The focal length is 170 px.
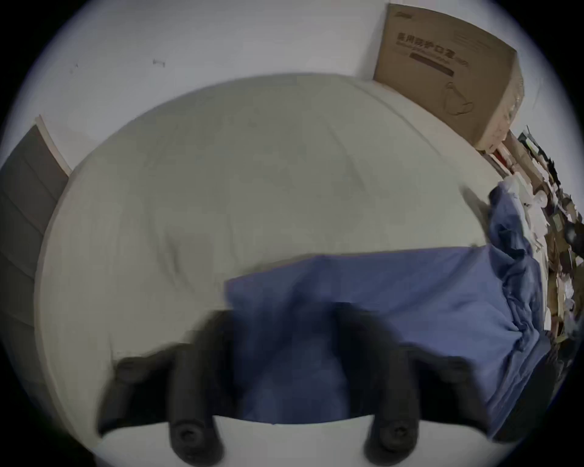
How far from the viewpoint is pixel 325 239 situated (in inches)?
5.26

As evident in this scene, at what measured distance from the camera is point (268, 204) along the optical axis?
0.490 ft

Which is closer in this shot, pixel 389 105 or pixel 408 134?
pixel 408 134

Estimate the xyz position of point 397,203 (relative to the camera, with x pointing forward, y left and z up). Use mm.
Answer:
(155, -108, 32)

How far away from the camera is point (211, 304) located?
10.7 cm

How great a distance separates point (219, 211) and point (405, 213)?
0.584 feet

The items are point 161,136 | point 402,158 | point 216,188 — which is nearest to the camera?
point 216,188

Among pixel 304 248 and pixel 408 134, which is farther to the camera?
pixel 408 134

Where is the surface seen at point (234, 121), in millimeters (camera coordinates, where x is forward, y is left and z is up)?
(237, 96, 188)

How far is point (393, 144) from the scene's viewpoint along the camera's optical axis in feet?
0.697

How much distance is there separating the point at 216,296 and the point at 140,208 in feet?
0.485

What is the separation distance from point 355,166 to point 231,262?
162mm

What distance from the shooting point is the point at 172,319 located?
0.099 metres

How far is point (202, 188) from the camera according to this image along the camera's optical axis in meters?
0.160

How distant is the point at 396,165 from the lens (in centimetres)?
18.6

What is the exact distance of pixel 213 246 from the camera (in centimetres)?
12.9

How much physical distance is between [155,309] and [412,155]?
0.358m

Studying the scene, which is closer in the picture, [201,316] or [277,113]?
[201,316]

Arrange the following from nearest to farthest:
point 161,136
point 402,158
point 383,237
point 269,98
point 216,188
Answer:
point 383,237 → point 216,188 → point 402,158 → point 161,136 → point 269,98

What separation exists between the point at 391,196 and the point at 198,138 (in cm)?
27.6

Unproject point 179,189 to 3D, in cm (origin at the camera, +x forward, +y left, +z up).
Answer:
(16.0, 12.5, 5.0)

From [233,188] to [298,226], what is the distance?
0.075 meters

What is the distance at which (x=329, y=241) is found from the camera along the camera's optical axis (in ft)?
0.435
